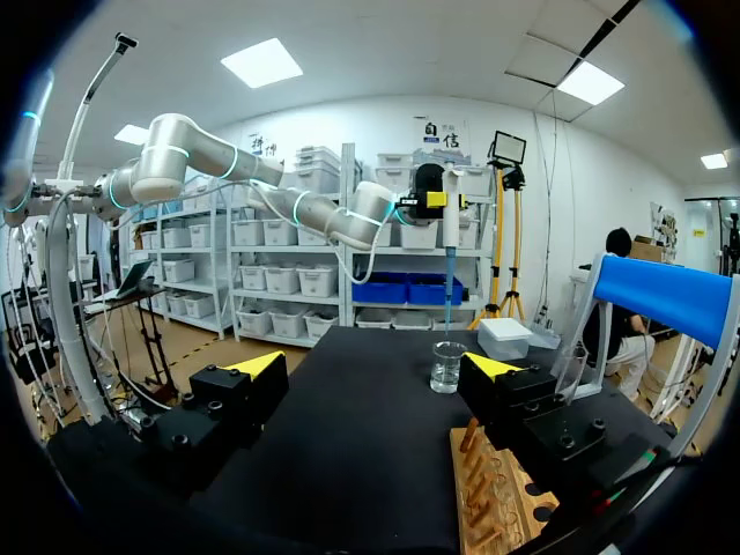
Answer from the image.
Tell me which of point [522, 289] and point [365, 223] is more distant from the lens.
Answer:
point [522, 289]
Tell me which of point [393, 115] and point [362, 68] is more distant from the lens.
Answer:
point [393, 115]
Camera distance of point [415, 281] (meters)?
Answer:
2.16
I want to know how far point [539, 194] is from the camera. In meters, please.
Answer:
2.08
Report the depth value at point [227, 335]. In meters, please.
Answer:
2.25
